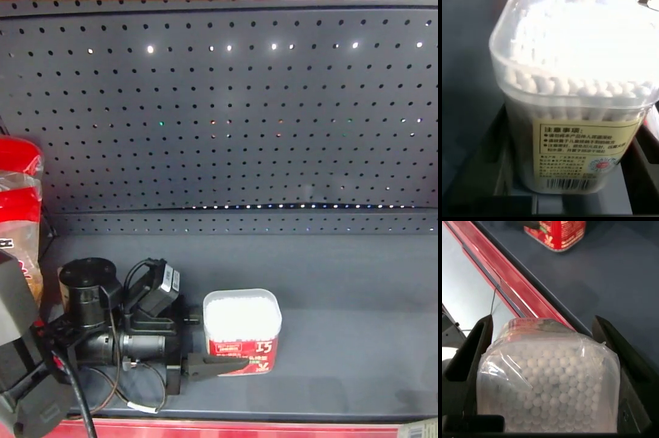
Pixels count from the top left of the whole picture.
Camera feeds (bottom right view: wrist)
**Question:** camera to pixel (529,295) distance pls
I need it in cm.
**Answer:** Roughly 26.8 centimetres.

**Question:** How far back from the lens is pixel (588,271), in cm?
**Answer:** Roughly 25.6 centimetres.

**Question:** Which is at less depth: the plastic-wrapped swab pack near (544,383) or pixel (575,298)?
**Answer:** The plastic-wrapped swab pack near (544,383).

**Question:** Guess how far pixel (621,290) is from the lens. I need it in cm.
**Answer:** Roughly 24.1 centimetres.

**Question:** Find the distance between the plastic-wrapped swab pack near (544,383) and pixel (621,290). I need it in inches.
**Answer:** Roughly 7.4 inches.

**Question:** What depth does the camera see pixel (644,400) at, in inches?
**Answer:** Roughly 3.1 inches.

